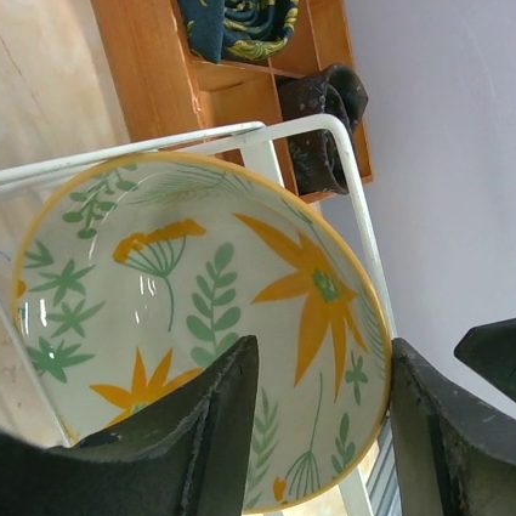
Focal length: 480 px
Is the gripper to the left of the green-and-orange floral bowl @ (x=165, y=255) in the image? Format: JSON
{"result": false}
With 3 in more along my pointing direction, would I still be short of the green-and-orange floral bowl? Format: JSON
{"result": false}
